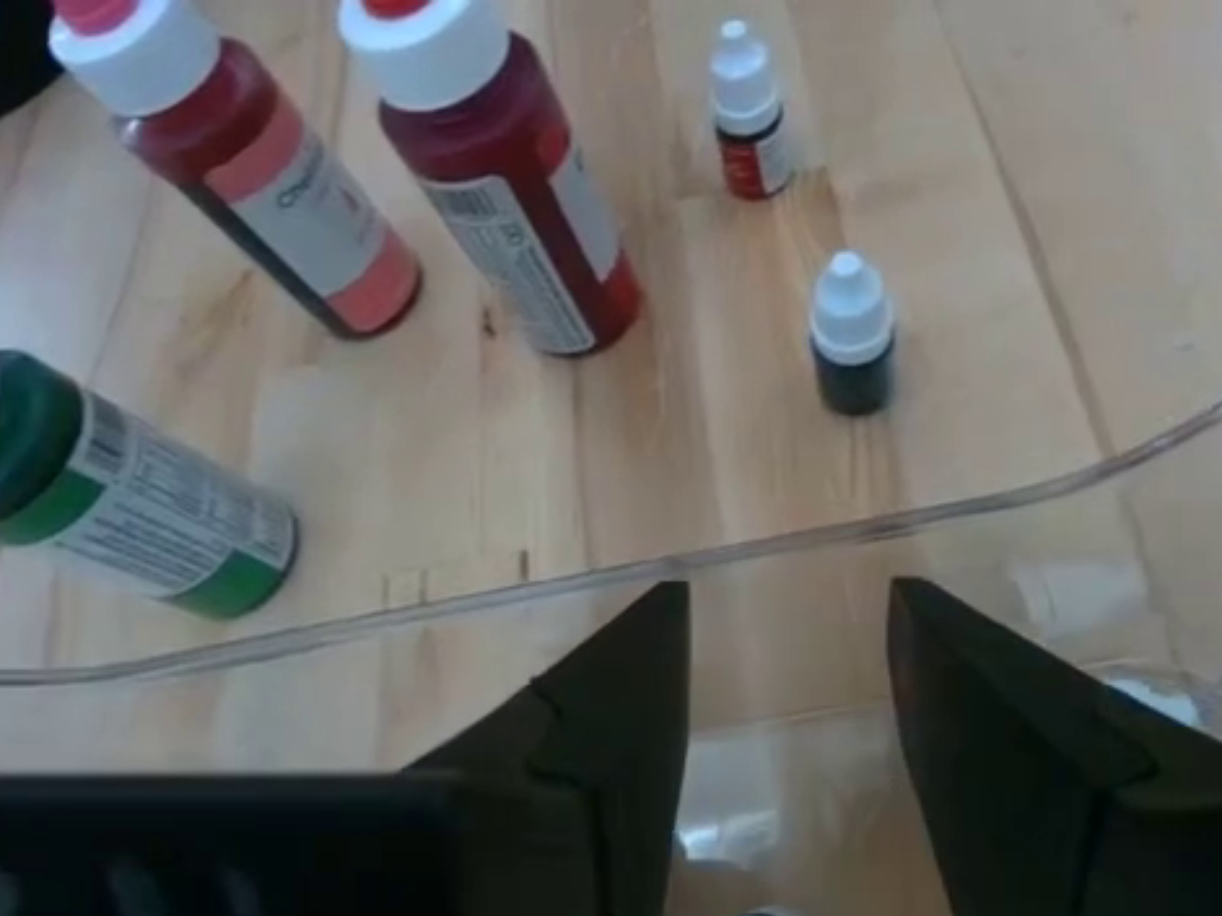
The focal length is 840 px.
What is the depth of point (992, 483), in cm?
19.3
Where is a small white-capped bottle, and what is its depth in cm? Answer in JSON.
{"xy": [756, 154], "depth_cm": 22.6}
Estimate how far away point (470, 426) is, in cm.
22.7
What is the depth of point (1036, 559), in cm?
18.4
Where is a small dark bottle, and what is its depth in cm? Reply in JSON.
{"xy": [854, 328], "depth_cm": 17.6}
